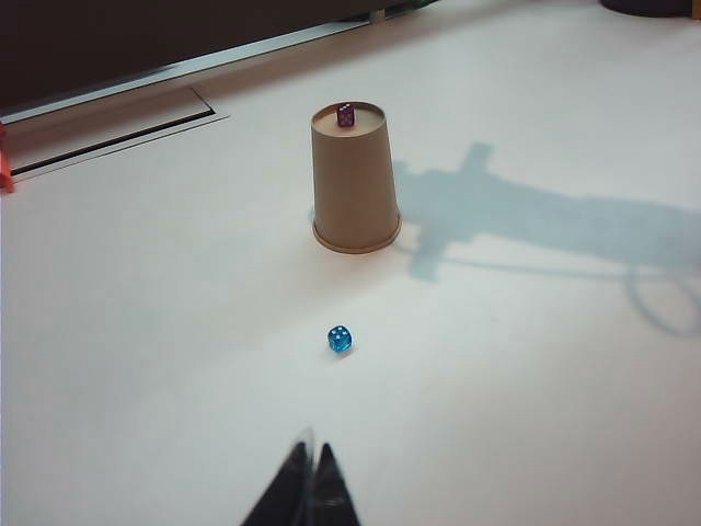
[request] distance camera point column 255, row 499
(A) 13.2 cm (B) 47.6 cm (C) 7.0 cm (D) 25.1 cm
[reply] (D)
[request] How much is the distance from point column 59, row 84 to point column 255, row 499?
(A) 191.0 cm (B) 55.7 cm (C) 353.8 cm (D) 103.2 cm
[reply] (B)
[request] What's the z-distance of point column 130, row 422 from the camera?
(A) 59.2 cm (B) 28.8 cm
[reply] (B)
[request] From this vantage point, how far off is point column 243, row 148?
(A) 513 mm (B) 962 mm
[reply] (A)
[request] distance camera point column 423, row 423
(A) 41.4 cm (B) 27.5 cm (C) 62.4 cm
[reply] (B)
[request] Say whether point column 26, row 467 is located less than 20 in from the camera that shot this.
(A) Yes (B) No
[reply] (A)
